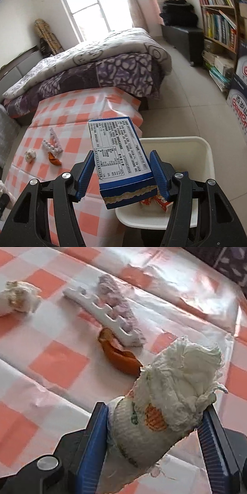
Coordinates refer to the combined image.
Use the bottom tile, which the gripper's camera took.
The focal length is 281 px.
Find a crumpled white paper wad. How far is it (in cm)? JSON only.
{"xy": [177, 400], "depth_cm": 11.2}
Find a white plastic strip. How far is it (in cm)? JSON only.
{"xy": [105, 316], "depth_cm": 36.7}
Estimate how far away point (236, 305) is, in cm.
53.7
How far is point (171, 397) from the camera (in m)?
0.112
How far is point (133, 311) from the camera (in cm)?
42.6
